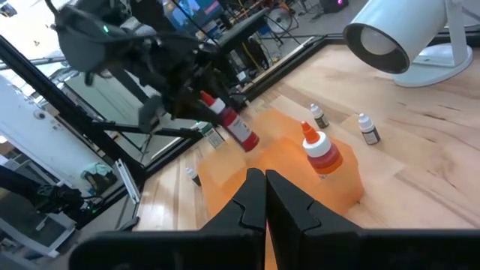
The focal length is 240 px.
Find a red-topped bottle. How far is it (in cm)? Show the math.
Pixel: (234, 124)
Endpoints: (203, 91), (254, 147)
Apparent size = √((254 − 203)² + (147 − 91)²) = 76 px
Actual size ≈ 12.0 cm
Distance = focal length × actual size / apparent size = 240 × 12.0 / 76 = 37.9 cm
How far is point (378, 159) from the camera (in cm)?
32.2
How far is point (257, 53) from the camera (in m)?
1.99
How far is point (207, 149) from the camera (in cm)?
68.7
